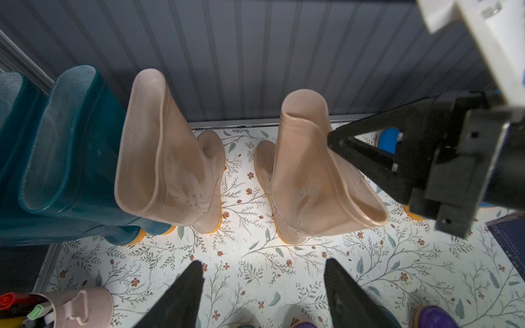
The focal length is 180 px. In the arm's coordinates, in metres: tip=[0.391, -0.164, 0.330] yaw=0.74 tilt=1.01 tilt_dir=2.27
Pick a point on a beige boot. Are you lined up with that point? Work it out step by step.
Beige boot: pixel (170, 169)
Spot straight below the gripper: (252, 276)
Offset right in the image ≈ -0.096 m
Offset up in the image ≈ 0.093 m
Image right, in the arm's axes = (cos(yaw), sin(yaw)) = (cos(0.74), sin(0.74)) = (0.738, 0.674)
Image up, in the arm's axes = (-sin(yaw), cos(yaw)) = (-0.674, 0.738)
Move = offset right × image right + offset up × image up = -0.096 × (0.738, 0.674) + 0.093 × (-0.674, 0.738) = (-0.134, 0.004) m
New position = tip + move = (0.391, -0.164) + (-0.134, 0.004) = (0.257, -0.160) m
Length of the move = √((-0.134)² + 0.004²) = 0.134 m
Lined up (within 0.02 m)? 0.134 ≥ 0.02, so no
